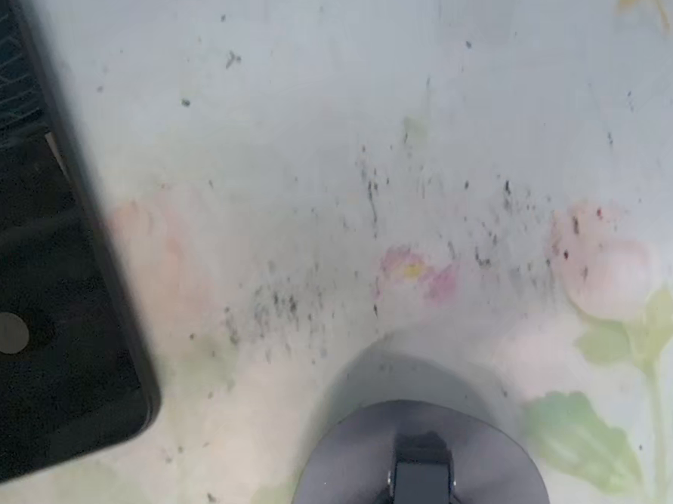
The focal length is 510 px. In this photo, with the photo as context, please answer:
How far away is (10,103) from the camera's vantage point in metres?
0.18

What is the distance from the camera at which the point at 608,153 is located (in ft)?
0.58

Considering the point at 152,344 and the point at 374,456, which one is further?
the point at 152,344

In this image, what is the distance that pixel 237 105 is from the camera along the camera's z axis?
0.611 ft

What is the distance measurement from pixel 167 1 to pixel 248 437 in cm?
13.9

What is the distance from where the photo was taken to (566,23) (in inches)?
7.10

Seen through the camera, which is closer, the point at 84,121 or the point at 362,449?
the point at 362,449

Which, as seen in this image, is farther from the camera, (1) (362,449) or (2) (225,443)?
(2) (225,443)

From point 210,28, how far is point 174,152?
4.0cm

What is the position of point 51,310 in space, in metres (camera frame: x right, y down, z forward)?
(-0.092, 0.020, 0.181)

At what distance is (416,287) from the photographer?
0.18 metres

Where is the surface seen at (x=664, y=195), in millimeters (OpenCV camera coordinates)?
(119, -19, 175)

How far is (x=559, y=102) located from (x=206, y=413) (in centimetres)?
16.1

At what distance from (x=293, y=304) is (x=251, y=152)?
50 millimetres

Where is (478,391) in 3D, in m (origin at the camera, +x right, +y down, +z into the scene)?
(0.052, 0.048, 0.176)

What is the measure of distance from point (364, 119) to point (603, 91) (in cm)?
8.5

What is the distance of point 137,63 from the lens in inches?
7.45

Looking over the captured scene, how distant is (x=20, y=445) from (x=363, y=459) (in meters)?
0.12

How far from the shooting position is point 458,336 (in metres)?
0.18

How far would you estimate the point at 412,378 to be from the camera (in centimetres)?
17.8

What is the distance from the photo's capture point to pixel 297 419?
0.18 metres
